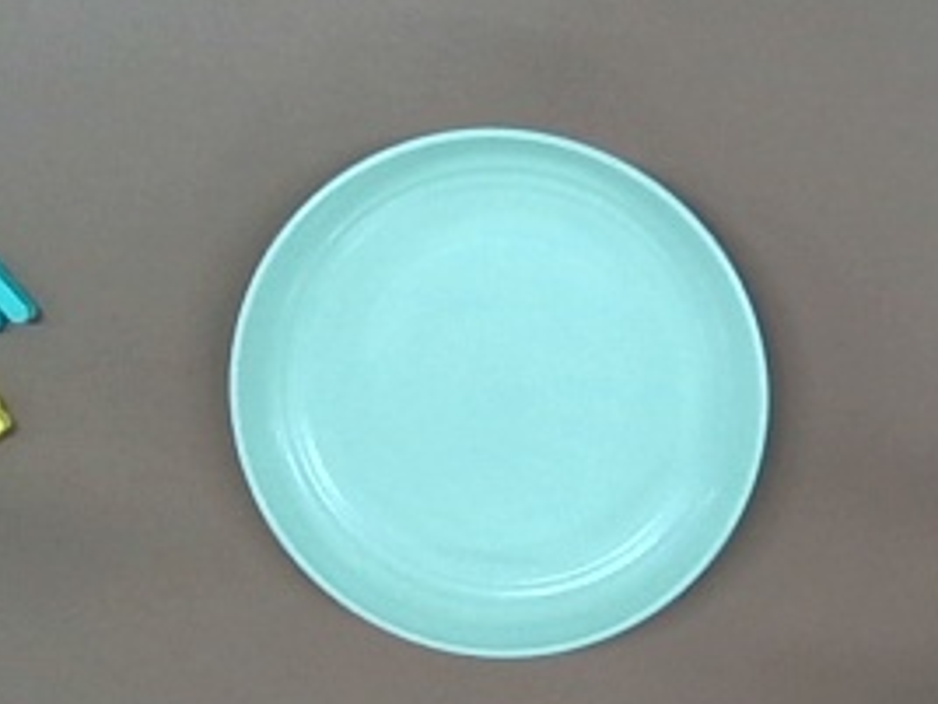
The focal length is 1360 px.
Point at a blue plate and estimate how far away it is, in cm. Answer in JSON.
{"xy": [498, 362], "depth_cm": 51.8}
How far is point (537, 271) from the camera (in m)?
0.507
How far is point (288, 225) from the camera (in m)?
0.483
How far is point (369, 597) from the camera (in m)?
0.533
